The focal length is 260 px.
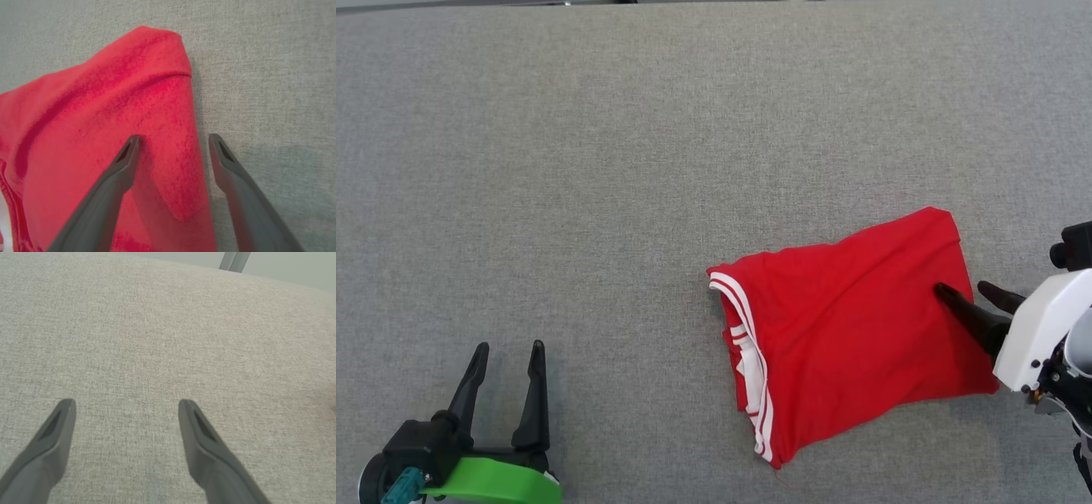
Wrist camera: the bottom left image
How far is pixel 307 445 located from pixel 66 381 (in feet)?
0.52

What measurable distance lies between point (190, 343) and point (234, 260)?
0.61 meters

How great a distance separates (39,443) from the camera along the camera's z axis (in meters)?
0.07

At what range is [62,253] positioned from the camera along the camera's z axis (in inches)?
12.20

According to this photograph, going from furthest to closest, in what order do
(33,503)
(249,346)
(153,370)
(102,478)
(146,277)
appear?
(146,277) > (249,346) > (153,370) > (102,478) > (33,503)

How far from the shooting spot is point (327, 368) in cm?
24.3

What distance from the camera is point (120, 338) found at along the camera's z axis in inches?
7.93

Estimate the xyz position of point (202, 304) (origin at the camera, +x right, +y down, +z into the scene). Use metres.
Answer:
(0.034, -0.074, 0.275)

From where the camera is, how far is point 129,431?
0.478 ft

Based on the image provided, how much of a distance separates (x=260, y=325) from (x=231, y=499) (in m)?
0.23

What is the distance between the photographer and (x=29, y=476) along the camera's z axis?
0.207ft

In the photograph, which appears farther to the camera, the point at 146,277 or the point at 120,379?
the point at 146,277

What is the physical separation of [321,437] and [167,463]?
0.354ft

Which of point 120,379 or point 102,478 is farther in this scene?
point 120,379

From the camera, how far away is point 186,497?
0.13 m

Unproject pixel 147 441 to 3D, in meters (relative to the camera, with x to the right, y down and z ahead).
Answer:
(-0.011, 0.036, 0.145)

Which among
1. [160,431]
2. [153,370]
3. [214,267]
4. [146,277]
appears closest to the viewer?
[160,431]

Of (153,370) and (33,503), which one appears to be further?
(153,370)

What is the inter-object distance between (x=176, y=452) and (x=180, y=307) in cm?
15.8

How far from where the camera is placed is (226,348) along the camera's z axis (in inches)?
8.89

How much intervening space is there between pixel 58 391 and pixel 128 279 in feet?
0.58

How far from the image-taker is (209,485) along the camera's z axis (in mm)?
79

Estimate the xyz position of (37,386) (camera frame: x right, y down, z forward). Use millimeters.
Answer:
(-81, 5, 148)
